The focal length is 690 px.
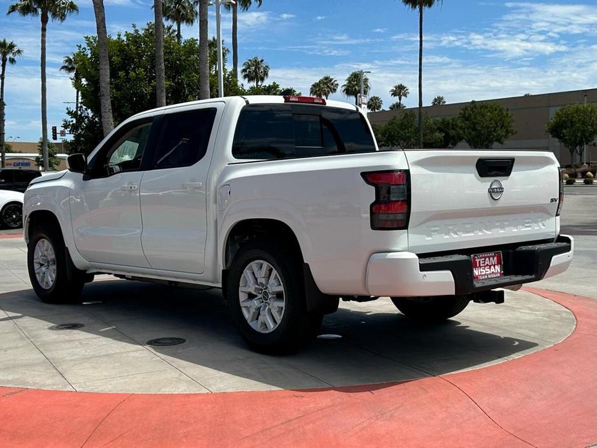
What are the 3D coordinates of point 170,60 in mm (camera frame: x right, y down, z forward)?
(-6066, -7727, 32719)

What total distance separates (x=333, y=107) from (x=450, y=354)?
2702 millimetres

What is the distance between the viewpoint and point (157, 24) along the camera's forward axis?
2514 centimetres

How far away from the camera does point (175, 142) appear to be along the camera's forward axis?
6.68 m

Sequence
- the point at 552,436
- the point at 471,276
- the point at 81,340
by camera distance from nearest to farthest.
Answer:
the point at 552,436 → the point at 471,276 → the point at 81,340

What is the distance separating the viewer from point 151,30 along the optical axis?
3747cm

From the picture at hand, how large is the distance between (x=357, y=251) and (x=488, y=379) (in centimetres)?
137

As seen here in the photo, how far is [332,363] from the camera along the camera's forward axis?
5.53 metres

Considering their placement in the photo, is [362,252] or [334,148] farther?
[334,148]

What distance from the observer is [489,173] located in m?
5.28

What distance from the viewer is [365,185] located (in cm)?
479

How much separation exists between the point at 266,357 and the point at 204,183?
5.32ft

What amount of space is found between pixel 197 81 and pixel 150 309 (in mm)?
26298

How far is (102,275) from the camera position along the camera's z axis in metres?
10.7

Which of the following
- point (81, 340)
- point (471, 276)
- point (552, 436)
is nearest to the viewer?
point (552, 436)

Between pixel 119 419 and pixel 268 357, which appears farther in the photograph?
pixel 268 357

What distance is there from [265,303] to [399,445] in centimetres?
192

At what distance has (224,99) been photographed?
6.41m

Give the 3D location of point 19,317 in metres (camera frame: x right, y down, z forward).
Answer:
(-2.98, 0.99, 7.39)

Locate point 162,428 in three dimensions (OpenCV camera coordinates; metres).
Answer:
(-0.82, 1.24, 4.18)

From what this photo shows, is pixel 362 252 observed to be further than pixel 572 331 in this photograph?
No

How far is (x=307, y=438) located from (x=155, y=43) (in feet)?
77.7

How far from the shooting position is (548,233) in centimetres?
583
